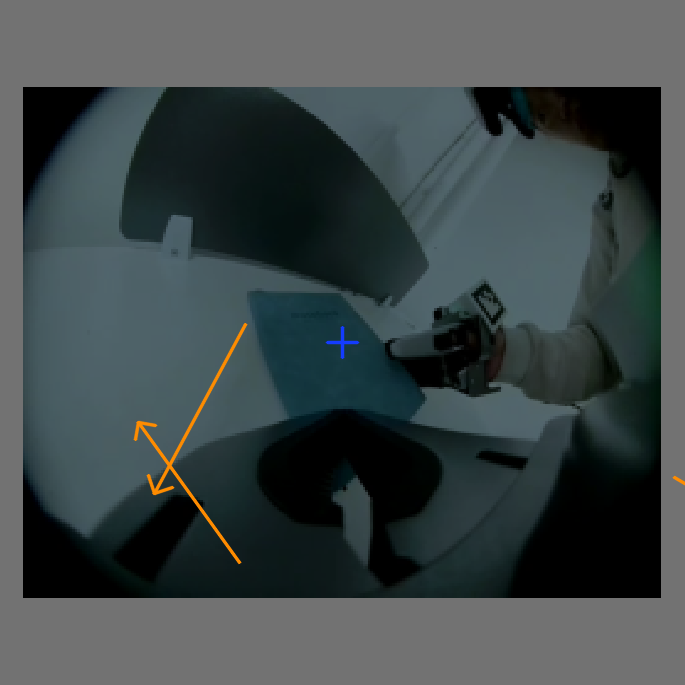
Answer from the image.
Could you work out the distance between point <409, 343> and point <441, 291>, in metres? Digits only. 0.712
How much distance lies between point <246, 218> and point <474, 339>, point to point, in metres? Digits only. 0.359
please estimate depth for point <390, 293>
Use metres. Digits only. 0.557
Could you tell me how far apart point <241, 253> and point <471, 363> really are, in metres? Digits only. 0.380
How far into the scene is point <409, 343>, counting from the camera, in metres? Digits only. 0.170
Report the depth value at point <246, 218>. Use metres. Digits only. 0.164
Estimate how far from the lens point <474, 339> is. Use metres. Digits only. 0.158
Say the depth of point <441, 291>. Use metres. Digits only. 0.681
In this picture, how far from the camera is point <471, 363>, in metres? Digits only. 0.162
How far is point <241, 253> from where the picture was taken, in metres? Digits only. 0.201
